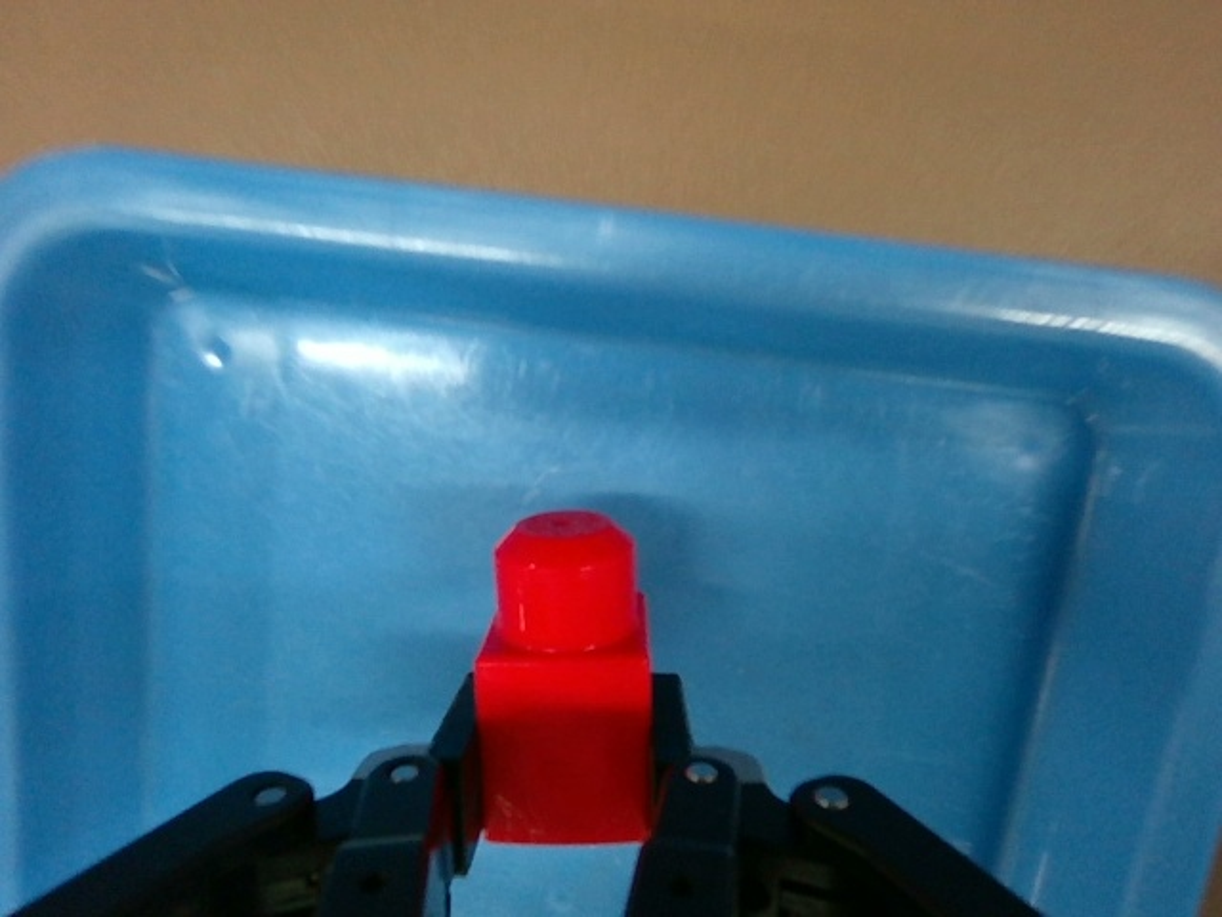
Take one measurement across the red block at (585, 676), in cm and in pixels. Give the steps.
True size ~ 3.1 cm
Edges: (476, 680), (650, 674)
Size in the image = sqrt((650 - 476)**2 + (680 - 674)**2) = 174 px
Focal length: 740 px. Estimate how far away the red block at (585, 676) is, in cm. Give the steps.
Distance from the camera = focal length * true size / size in the image = 740 * 3.1 / 174 = 13.2 cm
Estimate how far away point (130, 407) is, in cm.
16.5
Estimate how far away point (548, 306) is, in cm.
15.2
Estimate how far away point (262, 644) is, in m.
0.179
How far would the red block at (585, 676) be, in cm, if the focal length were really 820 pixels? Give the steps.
Distance from the camera = focal length * true size / size in the image = 820 * 3.1 / 174 = 14.6 cm
